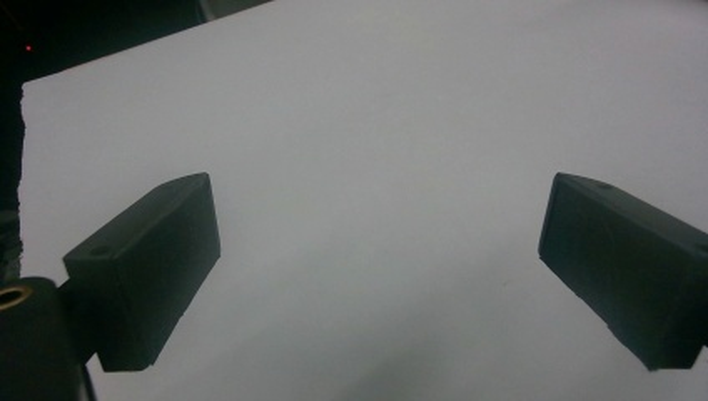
Judging by eye, pixel (147, 299) is 6.8 cm from the camera.
Looking at pixel (601, 154) and pixel (157, 162), the camera sits closer to pixel (601, 154).
The photo places pixel (346, 182) at a depth of 19.6 cm.
From the viewpoint of this photo, pixel (598, 324) is 12.9 cm away.
The straight-line distance between pixel (346, 182) and pixel (308, 314) is 7.7 cm.
